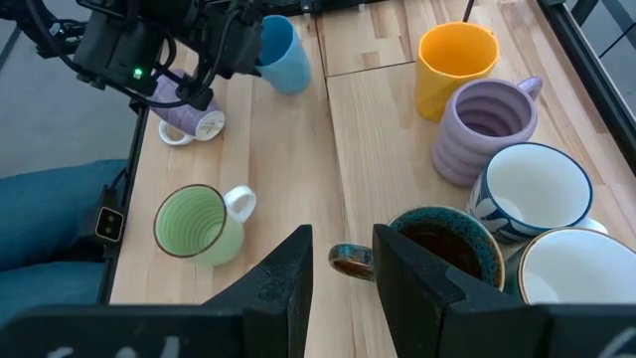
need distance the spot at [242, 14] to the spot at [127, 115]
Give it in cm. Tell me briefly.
The distance is about 161.7 cm.

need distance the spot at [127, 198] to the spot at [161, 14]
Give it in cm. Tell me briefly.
The distance is about 31.1 cm.

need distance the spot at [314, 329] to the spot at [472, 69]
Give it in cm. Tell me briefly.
The distance is about 37.9 cm.

